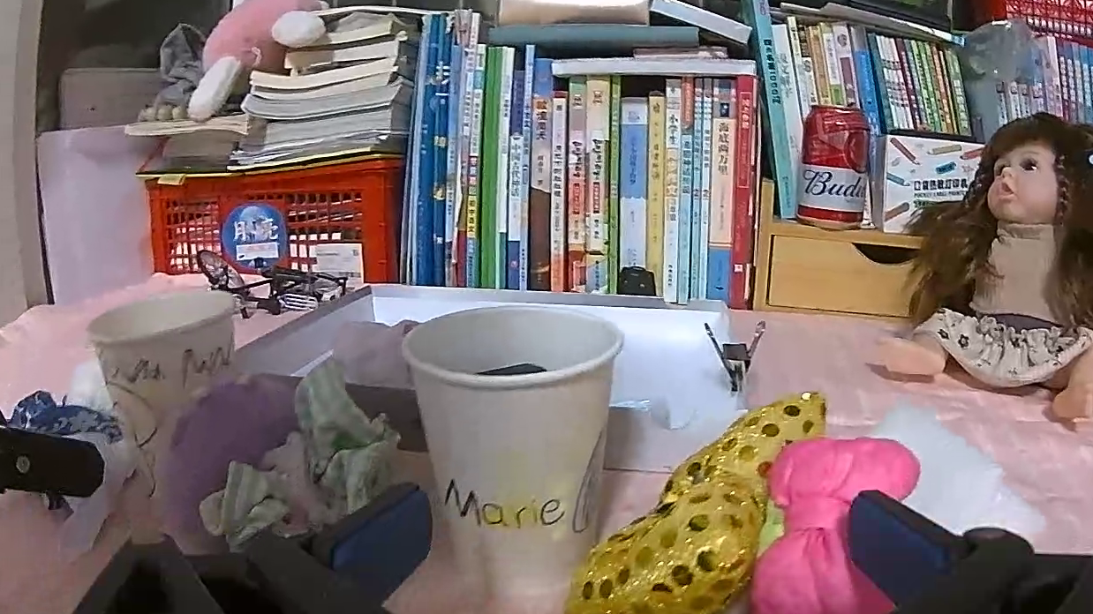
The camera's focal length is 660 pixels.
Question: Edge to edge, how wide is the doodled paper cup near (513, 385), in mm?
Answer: Maybe 60 mm.

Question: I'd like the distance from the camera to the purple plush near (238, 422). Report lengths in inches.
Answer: Looks like 8.4 in.

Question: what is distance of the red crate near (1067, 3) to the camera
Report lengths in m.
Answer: It's roughly 0.551 m from the lens.

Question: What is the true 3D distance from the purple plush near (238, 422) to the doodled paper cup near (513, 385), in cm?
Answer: roughly 11.9 cm

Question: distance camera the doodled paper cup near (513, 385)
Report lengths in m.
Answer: Maybe 0.188 m.

